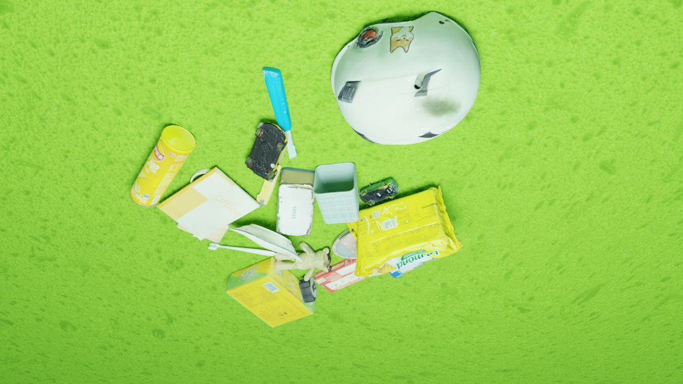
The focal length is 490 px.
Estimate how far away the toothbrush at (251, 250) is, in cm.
128.3
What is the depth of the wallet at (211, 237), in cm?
123.4
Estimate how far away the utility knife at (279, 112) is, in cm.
98.8
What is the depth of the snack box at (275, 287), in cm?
138.0
